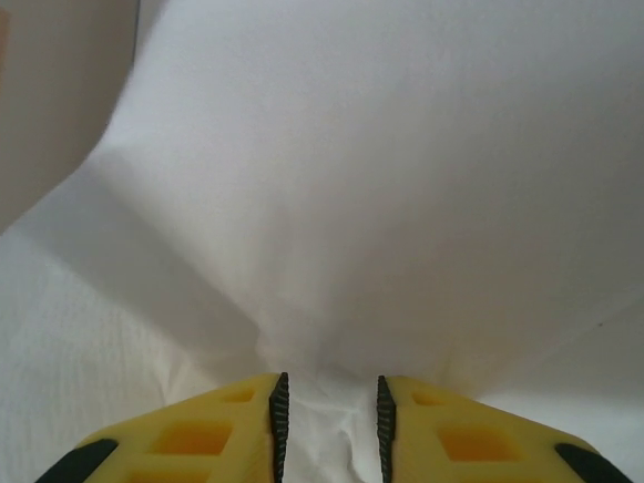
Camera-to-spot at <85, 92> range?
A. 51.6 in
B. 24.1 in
B
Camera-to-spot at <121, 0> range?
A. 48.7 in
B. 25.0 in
B
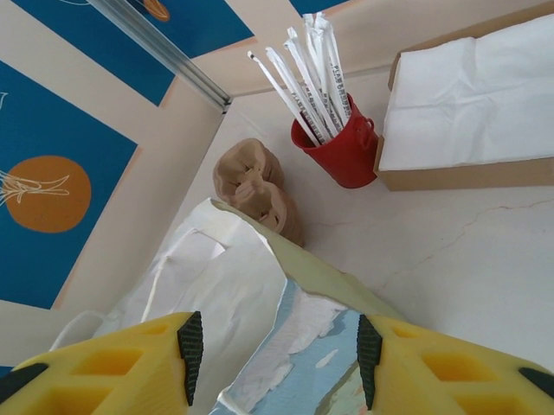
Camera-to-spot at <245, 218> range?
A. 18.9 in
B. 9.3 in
B
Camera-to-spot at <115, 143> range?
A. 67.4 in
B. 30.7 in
B
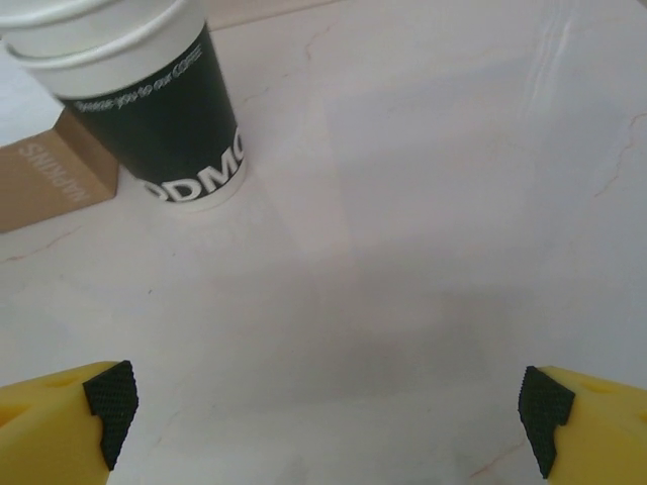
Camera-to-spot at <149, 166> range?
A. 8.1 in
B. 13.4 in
A
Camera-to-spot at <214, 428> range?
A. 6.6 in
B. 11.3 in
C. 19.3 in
A
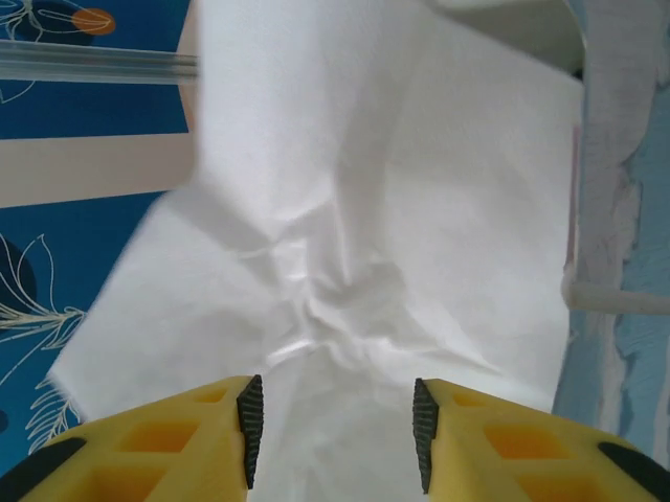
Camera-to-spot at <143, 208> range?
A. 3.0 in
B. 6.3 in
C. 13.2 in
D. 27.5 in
D
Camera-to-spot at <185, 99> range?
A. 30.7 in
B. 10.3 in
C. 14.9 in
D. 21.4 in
A
